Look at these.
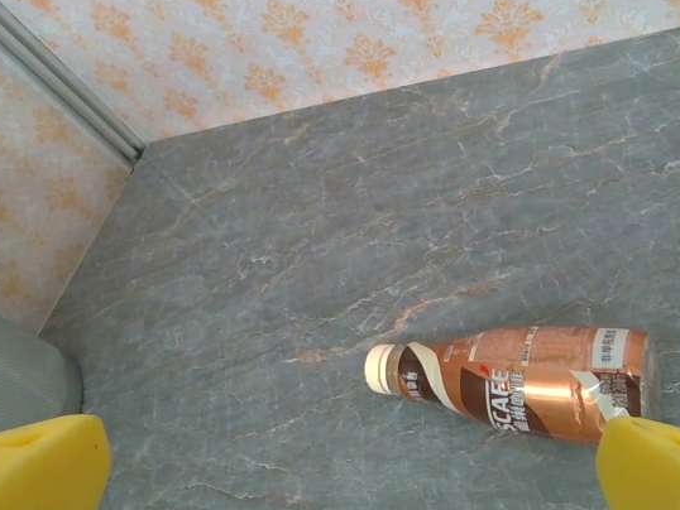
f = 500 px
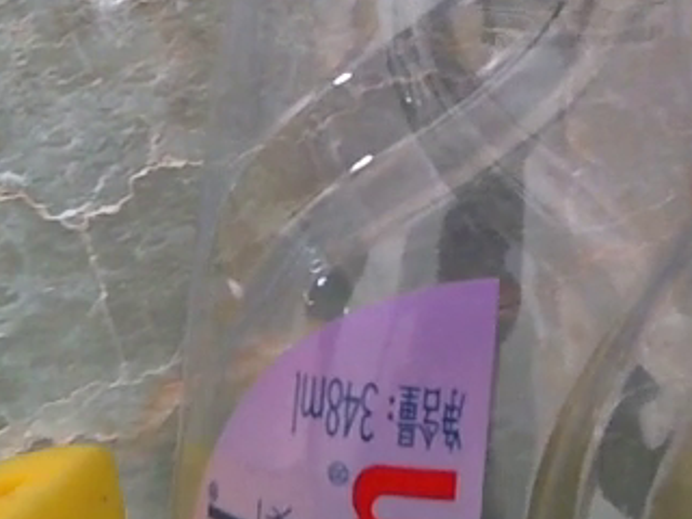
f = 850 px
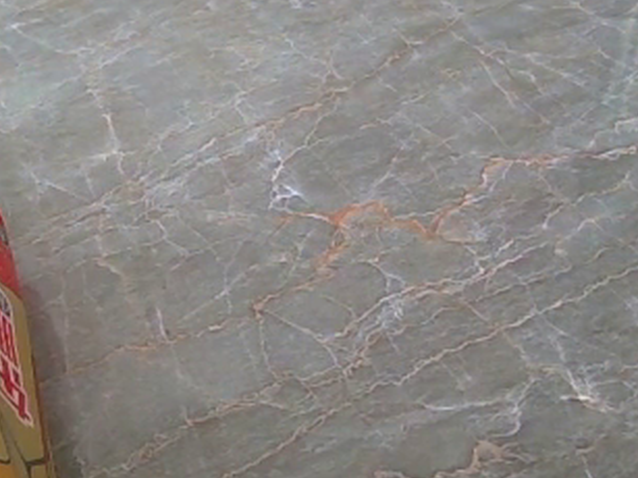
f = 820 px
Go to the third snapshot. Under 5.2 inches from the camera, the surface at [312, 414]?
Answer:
no
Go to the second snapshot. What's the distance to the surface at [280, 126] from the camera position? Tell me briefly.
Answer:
It's roughly 4.7 inches from the lens.
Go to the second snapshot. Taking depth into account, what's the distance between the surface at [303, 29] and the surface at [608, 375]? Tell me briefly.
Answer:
~2.5 inches
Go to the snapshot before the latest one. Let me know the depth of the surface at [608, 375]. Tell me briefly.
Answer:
It's roughly 4.4 inches from the lens.
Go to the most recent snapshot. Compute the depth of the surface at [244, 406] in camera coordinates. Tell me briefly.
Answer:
It's roughly 7.5 inches from the lens.
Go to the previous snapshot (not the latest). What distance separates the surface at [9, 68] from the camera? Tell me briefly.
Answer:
5.0 inches from the camera.
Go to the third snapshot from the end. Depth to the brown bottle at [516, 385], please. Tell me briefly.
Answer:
Somewhere near 9.8 inches.
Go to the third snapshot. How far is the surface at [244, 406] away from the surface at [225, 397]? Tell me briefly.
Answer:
It comes to 0.2 inches.
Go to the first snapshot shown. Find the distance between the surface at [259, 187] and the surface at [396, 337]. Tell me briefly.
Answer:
Approximately 10.2 inches.
